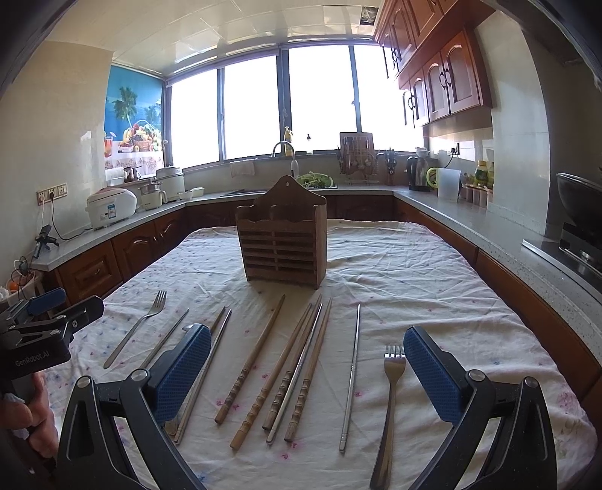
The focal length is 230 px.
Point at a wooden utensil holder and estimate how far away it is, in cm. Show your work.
Pixel: (283, 243)
Edge pixels: (281, 176), (281, 282)
Span in pixels = 282 - 176 = 106 px
Actual span ≈ 19.3 cm
Distance from the camera = focal length · actual span / span in pixels = 230 · 19.3 / 106 = 41.9 cm
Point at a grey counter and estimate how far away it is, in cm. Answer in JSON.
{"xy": [470, 219], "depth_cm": 60.6}
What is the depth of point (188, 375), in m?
0.078
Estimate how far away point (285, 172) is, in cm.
186.1
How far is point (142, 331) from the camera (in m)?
0.279
